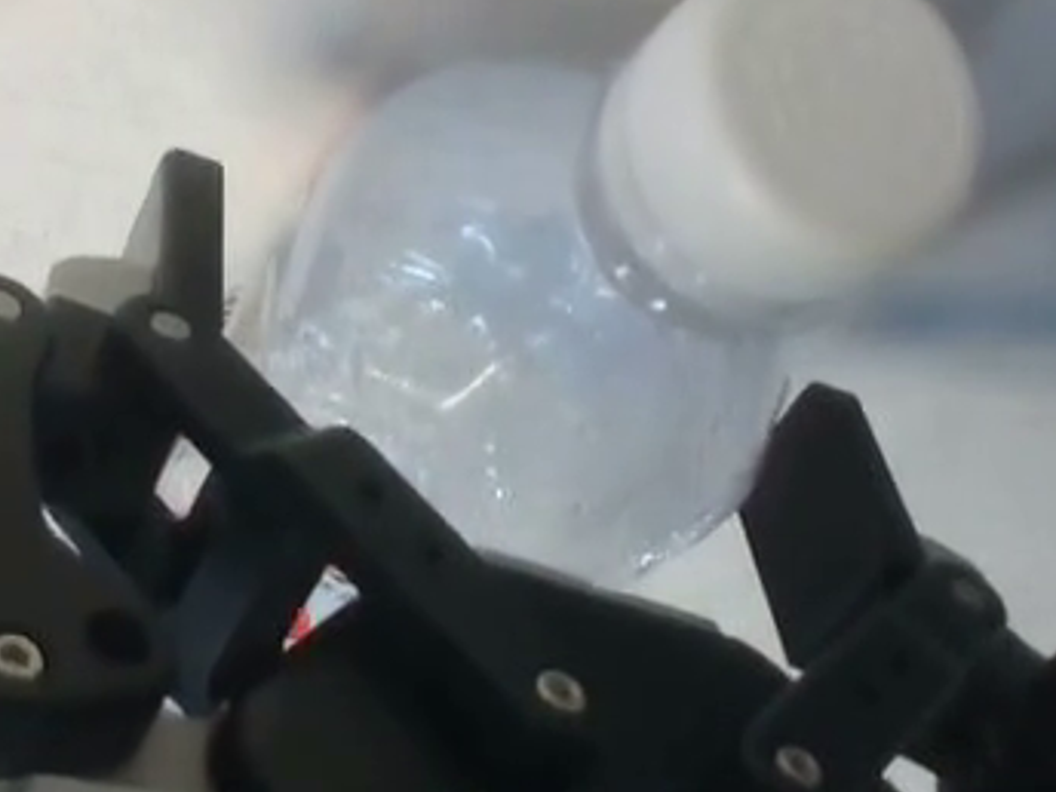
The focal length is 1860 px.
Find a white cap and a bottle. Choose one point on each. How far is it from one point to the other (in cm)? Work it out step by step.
White cap: at (796, 121), depth ≈ 16.9 cm
Bottle: at (551, 274), depth ≈ 19.7 cm
Gap across the image ≈ 2.0 cm
Depth gap = 19.7 − 16.9 = 2.8 cm
Distance = √(gap across the image² + depth gap²) = √(2.0² + 2.8²) = 3.4 cm
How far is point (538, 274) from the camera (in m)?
0.20
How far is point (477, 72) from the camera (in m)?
0.22
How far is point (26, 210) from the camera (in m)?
0.31
